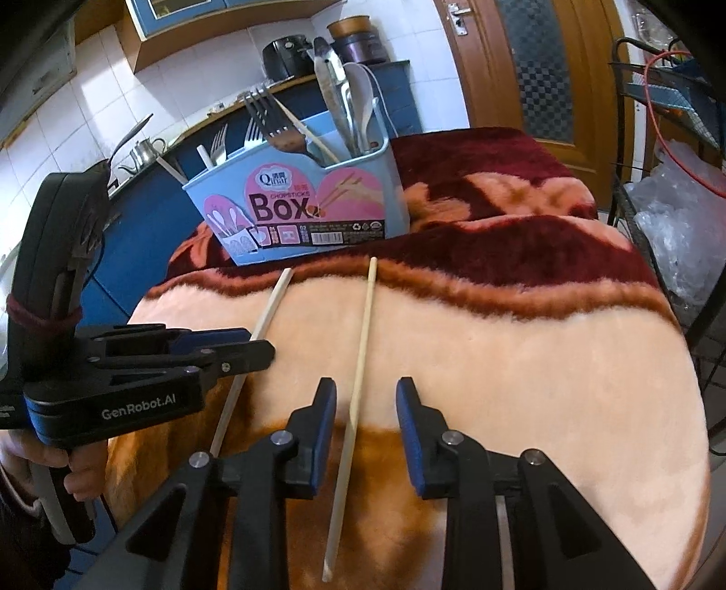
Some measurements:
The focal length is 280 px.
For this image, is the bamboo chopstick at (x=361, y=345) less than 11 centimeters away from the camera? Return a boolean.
False
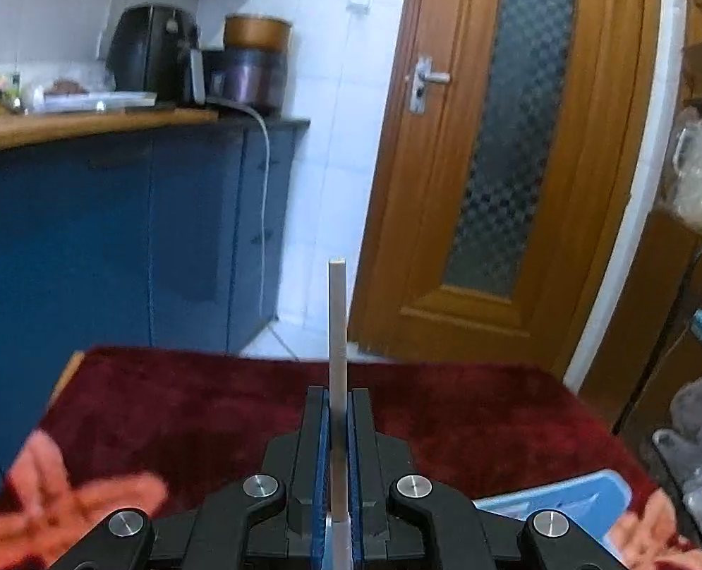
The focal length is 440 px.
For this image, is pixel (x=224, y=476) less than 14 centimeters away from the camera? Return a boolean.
False
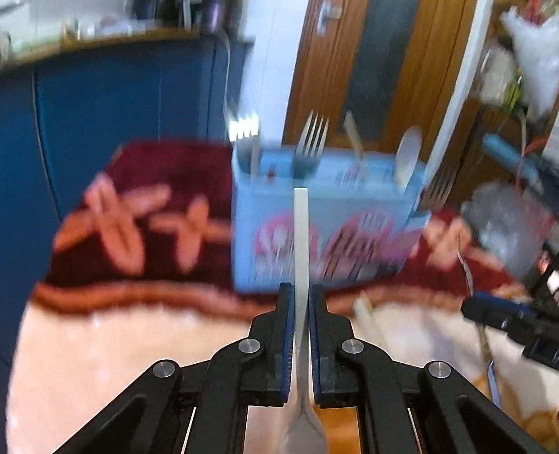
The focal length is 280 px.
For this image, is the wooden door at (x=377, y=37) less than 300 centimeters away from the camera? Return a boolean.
True
